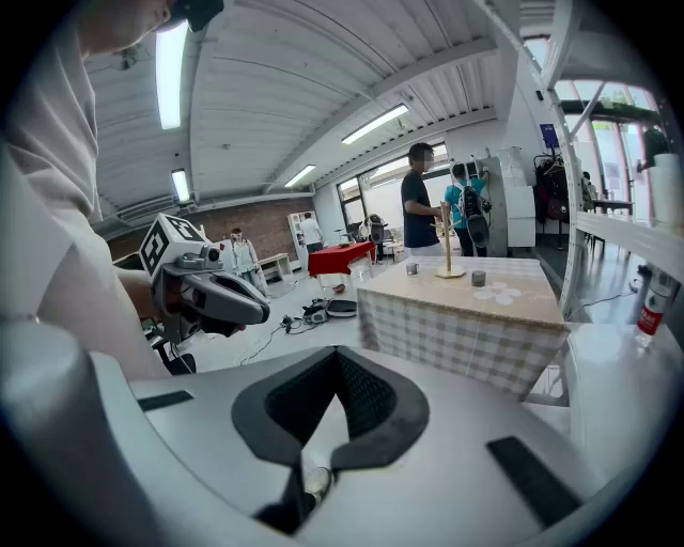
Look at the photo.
Of the spot at [260, 252] and the spot at [440, 185], the lower depth value goes to the spot at [440, 185].
Looking at the spot at [204, 230] and the spot at [331, 223], what sits nearer the lens is the spot at [204, 230].
As the crow flies, the spot at [213, 174] to the spot at [260, 252] is 246 centimeters.
The spot at [213, 174] appears at a camera distance of 253 centimeters.
For the spot at [393, 218] versus the spot at [463, 366], closer to the camera is the spot at [463, 366].
Going straight from the spot at [440, 185] to the spot at [204, 230] covers 602 centimeters.
